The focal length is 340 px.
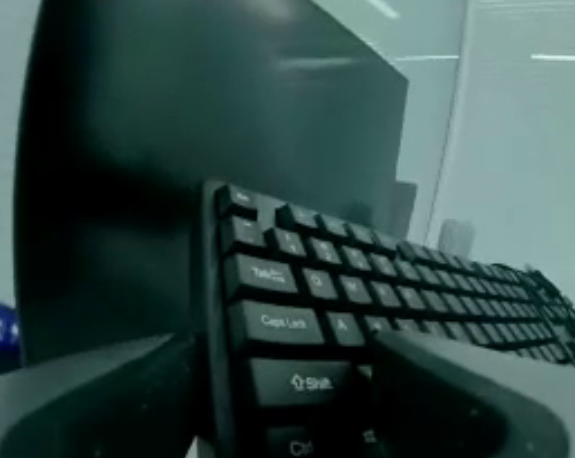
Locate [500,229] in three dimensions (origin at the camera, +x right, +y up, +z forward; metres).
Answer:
(0.657, -0.017, 0.955)

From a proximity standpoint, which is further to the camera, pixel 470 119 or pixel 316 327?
pixel 470 119

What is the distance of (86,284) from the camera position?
0.22 meters

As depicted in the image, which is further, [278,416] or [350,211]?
[350,211]

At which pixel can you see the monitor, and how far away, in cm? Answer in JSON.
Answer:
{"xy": [175, 117], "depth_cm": 24.4}

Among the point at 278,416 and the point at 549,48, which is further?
the point at 549,48

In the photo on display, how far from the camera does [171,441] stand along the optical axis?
8.2cm

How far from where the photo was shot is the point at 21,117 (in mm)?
164

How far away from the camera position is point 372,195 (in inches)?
22.89

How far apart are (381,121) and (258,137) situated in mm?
311

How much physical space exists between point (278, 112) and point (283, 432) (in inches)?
12.01

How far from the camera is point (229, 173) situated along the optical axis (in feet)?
1.00

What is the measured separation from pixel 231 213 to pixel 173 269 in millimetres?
186

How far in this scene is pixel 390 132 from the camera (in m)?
0.59

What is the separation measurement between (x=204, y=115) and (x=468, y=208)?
1.01 meters

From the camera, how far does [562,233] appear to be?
81.7 centimetres

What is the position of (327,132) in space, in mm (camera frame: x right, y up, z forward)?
(52, 123, 419)

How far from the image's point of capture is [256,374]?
8.7 centimetres
